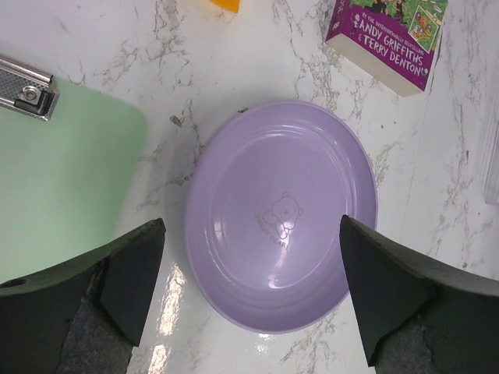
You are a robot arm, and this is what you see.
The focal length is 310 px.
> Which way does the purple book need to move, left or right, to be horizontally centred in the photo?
left
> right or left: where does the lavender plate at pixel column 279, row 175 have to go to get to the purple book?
right
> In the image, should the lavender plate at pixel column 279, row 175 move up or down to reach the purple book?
up
